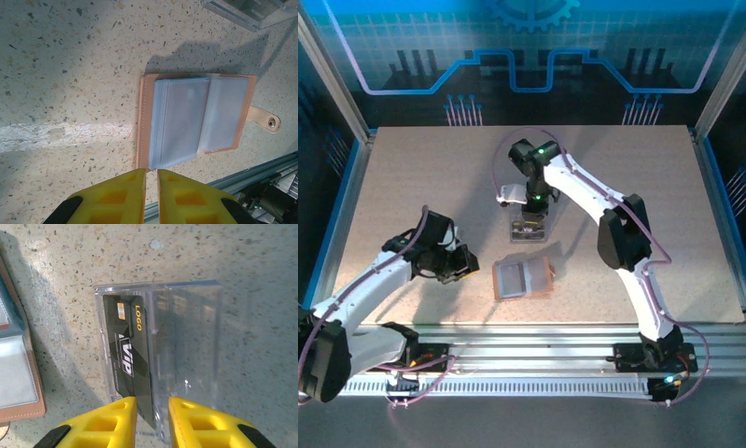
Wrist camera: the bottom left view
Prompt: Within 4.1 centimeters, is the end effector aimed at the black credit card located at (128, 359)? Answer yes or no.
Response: yes

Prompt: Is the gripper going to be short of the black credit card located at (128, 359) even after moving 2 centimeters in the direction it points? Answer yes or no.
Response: yes

